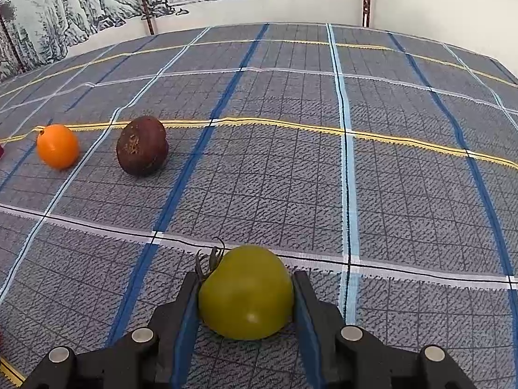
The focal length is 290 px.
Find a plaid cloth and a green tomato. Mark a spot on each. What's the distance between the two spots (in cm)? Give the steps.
Plaid cloth: at (386, 180), depth ≈ 16.4 cm
Green tomato: at (245, 292), depth ≈ 9.5 cm
Gap in the image plane ≈ 10.0 cm
Depth gap = 16.4 − 9.5 = 6.9 cm
Total distance = √(gap in the image plane² + depth gap²) = √(10.0² + 6.9²) = 12.1 cm
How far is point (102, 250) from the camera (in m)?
0.152
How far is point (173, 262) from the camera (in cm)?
14.4
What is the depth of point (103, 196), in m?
0.183
